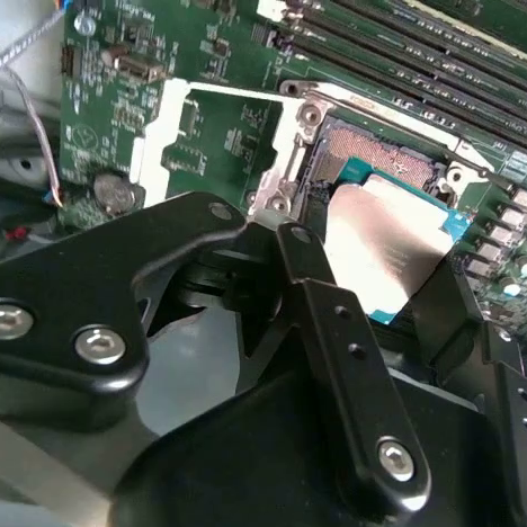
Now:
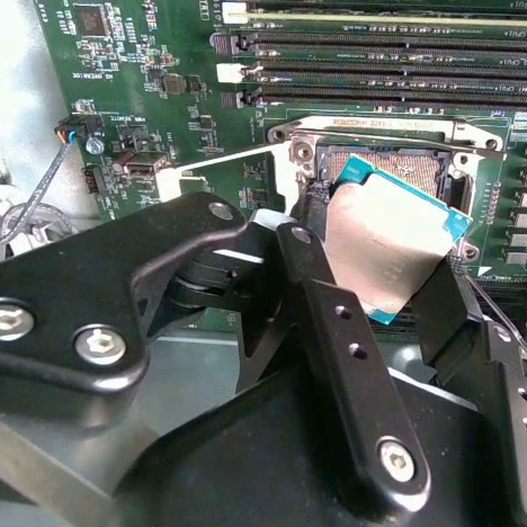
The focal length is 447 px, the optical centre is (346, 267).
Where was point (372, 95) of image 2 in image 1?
[396, 85]
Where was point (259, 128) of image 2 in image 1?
[274, 75]
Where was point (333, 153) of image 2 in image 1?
[339, 128]
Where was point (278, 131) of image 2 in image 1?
[292, 85]
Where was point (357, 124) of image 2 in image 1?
[372, 108]
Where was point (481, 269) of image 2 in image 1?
hidden
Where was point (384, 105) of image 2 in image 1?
[404, 99]
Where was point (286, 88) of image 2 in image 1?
[317, 46]
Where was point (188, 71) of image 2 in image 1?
out of view
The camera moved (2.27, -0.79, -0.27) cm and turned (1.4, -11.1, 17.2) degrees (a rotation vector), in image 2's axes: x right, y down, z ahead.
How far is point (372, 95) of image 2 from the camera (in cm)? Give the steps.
In image 1: (396, 85)
Lens distortion: small
Corrected for the turn = (396, 85) rotated by (-1.4, 11.1, -17.2) degrees = (428, 73)
Parallax in x = 428 - 372 = 56 px
Pixels from centre = 428 - 346 = 82 px
Depth = (focal length * move right - pixels from centre * move ahead) / parallax = (447 * 2.27 - 82 * (-0.27)) / 56 = (1014.69 - (-22.14)) / 56 = 1036.83 / 56 = 18.5 cm
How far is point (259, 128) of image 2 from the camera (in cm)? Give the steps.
In image 1: (274, 75)
Lens distortion: small
Corrected for the turn = (274, 75) rotated by (-1.4, 11.1, -17.2) degrees = (310, 108)
Parallax in x = 310 - 259 = 51 px
Pixels from centre = 310 - 346 = -36 px
Depth = (focal length * move right - pixels from centre * move ahead) / parallax = (447 * 2.27 - (-36) * (-0.27)) / 51 = (1014.69 - 9.72) / 51 = 1004.97 / 51 = 19.7 cm
